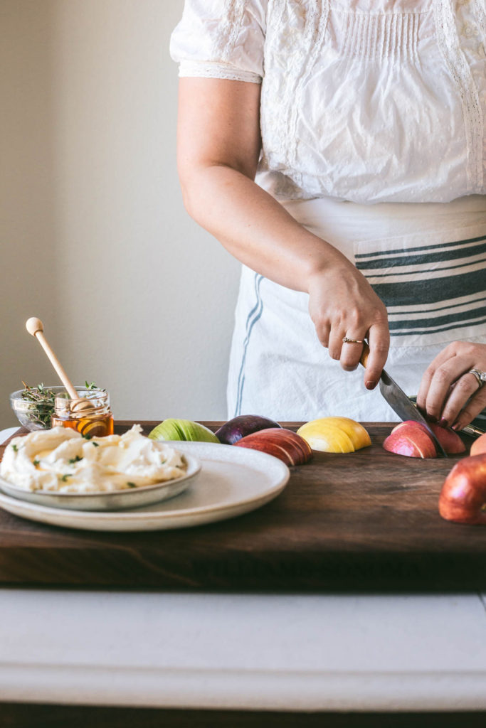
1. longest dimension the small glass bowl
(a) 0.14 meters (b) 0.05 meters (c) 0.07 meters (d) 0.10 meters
(d)
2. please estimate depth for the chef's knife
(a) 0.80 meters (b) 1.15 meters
(b)
